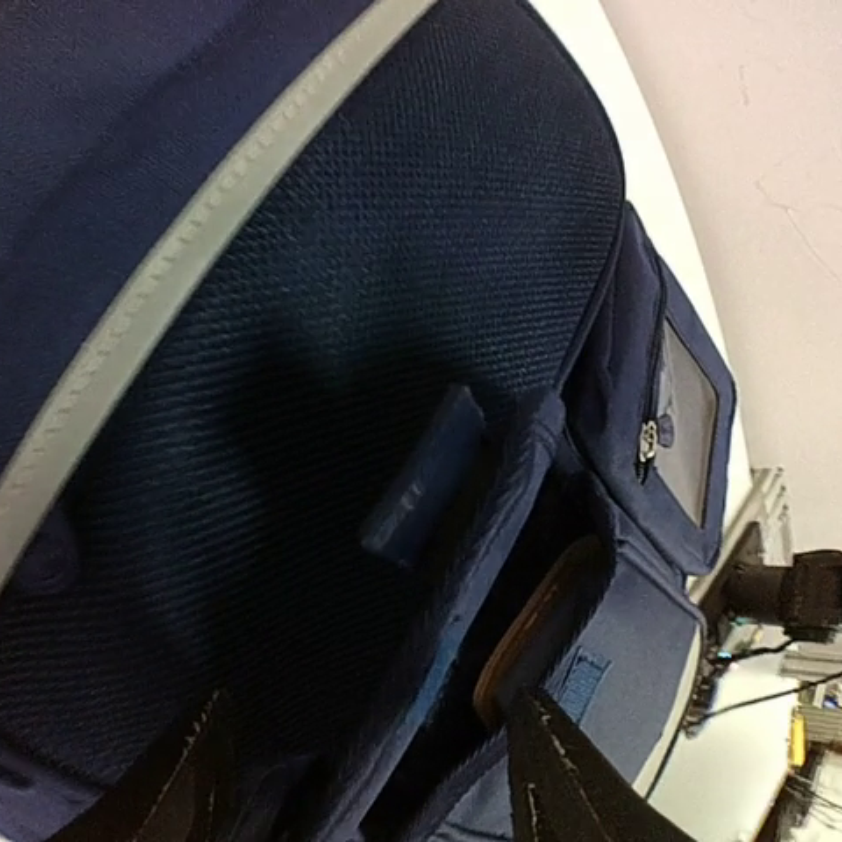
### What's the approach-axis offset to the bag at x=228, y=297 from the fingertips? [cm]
Estimated 3.2 cm.

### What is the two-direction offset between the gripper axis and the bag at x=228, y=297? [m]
In the tool frame, pointing the fingers straight at the bag at x=228, y=297 calls for a shift of 0.025 m to the left and 0.063 m up.

